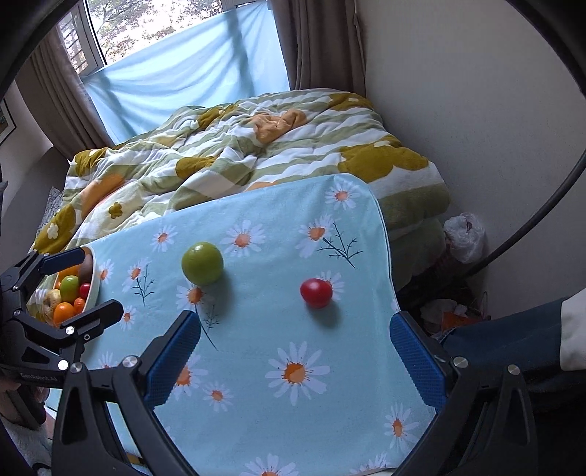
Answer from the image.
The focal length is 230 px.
Question: If a spotlight sweeping sideways lit the apple first and then the tomato seen at <316, 292>, which way was it moving, left or right? Answer in JSON.
Answer: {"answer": "right"}

Question: After rotating the photo 90 degrees counterclockwise, is the apple lower or higher than the tomato seen at <316, 292>? Answer in JSON.
Answer: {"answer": "lower"}

